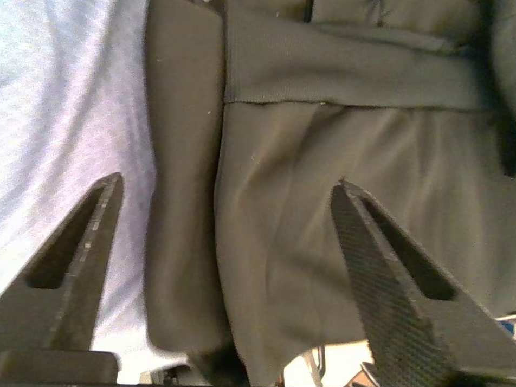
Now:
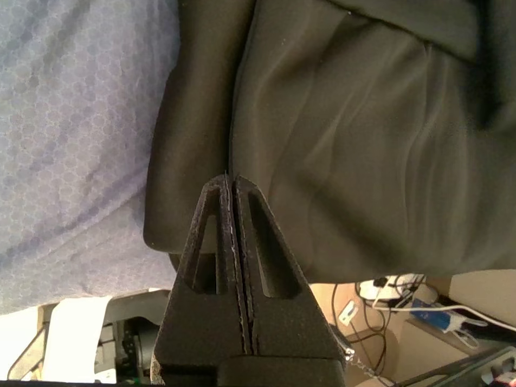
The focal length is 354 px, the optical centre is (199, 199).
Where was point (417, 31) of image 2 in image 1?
[395, 104]
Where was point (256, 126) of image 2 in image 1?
[239, 231]
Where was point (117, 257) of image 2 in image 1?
[130, 350]
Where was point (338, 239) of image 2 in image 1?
[346, 304]
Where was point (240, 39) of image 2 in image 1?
[212, 160]
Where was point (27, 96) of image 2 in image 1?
[29, 235]
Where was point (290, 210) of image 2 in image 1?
[290, 287]
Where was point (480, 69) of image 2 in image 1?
[478, 117]
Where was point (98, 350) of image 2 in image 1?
out of view
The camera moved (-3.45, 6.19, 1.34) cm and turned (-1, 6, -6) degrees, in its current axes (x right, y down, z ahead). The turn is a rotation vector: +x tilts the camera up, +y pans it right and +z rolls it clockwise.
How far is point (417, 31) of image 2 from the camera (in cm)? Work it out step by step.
Match in image 1: (395, 104)
Lens distortion: small
With the camera's turn undone = (395, 104) rotated by (1, -6, 6) degrees = (358, 121)
Shift in y = 121 - 31 = 90 px
Pixels from centre = 121 - 199 = -78 px
Depth = (focal length × move down - pixels from centre × move ahead) / shift = (354 × 6.19 - (-78) × 1.34) / 90 = (2191.26 - (-104.52)) / 90 = 2295.78 / 90 = 25.5 cm
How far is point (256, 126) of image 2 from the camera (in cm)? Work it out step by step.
Match in image 1: (239, 231)
Lens distortion: small
With the camera's turn undone = (239, 231) rotated by (1, -6, 6) degrees = (199, 227)
Shift in y = 227 - 126 = 101 px
Pixels from centre = 227 - 199 = 28 px
Depth = (focal length × move down - pixels from centre × move ahead) / shift = (354 × 6.19 - 28 × 1.34) / 101 = (2191.26 - 37.52) / 101 = 2153.74 / 101 = 21.3 cm
